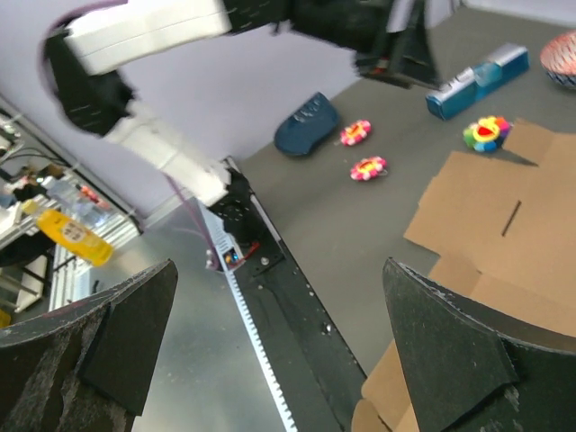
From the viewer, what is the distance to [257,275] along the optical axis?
65.0cm

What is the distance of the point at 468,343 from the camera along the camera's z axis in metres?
0.082

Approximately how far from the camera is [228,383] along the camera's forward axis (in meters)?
0.547

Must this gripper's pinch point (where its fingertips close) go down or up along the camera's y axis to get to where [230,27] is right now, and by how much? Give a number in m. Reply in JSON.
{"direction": "up", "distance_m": 0.239}

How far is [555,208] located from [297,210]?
0.420m

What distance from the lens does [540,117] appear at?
0.591 meters

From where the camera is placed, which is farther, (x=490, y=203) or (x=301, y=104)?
(x=301, y=104)

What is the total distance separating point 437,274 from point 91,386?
480mm

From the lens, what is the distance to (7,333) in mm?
75

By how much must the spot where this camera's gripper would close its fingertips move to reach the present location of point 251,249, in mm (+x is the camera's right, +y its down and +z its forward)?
(-68, 40, 541)

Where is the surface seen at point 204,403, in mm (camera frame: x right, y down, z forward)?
(-130, 287, 545)

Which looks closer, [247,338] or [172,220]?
[247,338]

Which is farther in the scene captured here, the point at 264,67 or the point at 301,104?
the point at 301,104

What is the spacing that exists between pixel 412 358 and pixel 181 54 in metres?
0.803

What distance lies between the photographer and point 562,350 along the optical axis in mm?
62

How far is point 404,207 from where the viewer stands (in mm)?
603

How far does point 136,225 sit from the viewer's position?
0.906 metres

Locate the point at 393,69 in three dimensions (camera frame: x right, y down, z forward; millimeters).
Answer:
(125, -177, 415)

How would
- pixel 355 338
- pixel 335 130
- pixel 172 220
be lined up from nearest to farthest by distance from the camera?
pixel 355 338
pixel 335 130
pixel 172 220

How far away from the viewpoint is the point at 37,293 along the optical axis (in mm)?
2267

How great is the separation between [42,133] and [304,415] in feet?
2.412

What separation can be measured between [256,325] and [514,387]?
549 mm

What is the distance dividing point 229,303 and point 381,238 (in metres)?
0.292

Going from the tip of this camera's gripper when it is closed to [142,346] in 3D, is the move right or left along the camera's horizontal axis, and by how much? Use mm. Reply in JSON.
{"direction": "left", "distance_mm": 44}

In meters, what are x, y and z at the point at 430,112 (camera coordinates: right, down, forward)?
(0.289, -0.217, 0.710)

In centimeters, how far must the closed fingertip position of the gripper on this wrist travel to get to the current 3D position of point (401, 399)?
37.9

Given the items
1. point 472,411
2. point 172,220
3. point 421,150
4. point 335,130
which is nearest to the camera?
point 472,411
